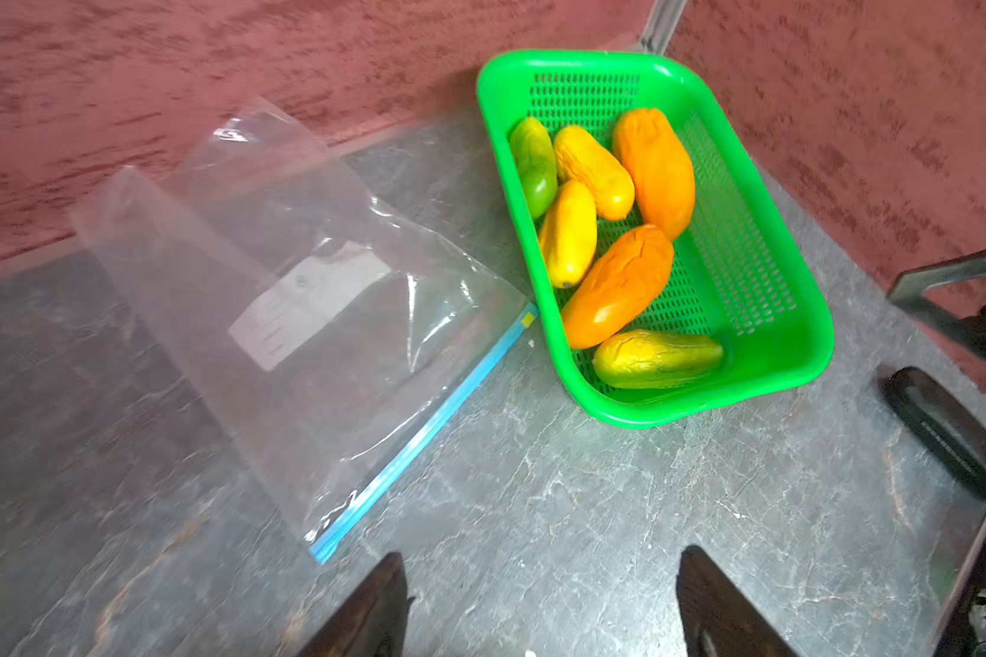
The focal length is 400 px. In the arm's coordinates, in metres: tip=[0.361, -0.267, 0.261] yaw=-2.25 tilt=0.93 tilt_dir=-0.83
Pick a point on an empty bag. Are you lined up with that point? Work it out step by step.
Empty bag: at (348, 359)
Spot straight below the gripper: (482, 551)
Error right in the image ~ -0.127 m
Error up in the image ~ 0.143 m
Image right, in the arm's axes = (cos(yaw), sin(yaw)) = (cos(-2.25), sin(-2.25)) = (-0.628, -0.778)
Image up, in the arm's axes = (-sin(yaw), cos(yaw)) = (0.778, -0.628)
Move = error right * image right + error up * image up = -0.127 * (-0.628, -0.778) + 0.143 * (0.778, -0.628) = (0.191, 0.009) m
Target = tip + move = (0.361, -0.267) + (0.191, 0.009) = (0.552, -0.258) m
Distance to move = sqrt(0.191**2 + 0.009**2) = 0.191 m
Lined up (within 0.02 m)? 0.191 >= 0.02, so no
